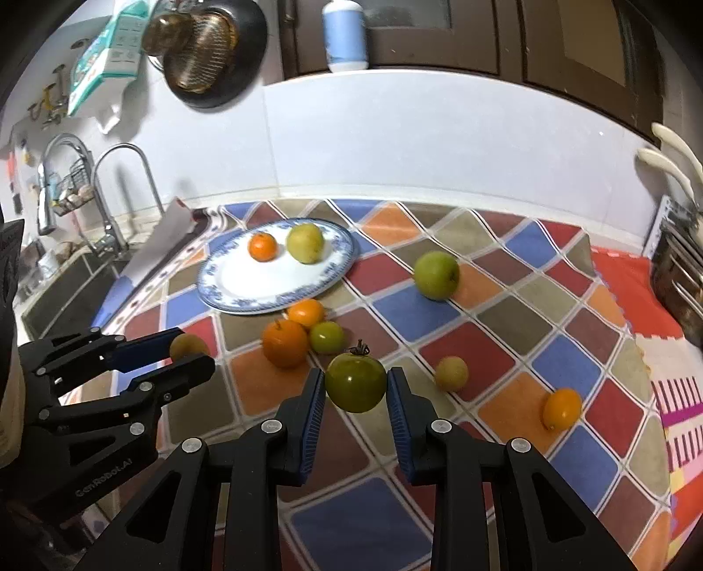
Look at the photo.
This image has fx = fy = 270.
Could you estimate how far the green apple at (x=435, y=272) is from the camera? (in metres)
Approx. 0.253 metres.

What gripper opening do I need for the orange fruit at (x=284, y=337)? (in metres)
Approx. 0.038 metres.

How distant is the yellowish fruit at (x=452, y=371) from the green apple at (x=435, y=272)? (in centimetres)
Approx. 10.5 centimetres.

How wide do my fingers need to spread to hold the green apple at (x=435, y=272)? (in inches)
Approx. 1.8 inches.

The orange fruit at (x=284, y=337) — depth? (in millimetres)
Approx. 210 millimetres.

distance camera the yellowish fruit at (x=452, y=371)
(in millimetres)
Approx. 185 millimetres.

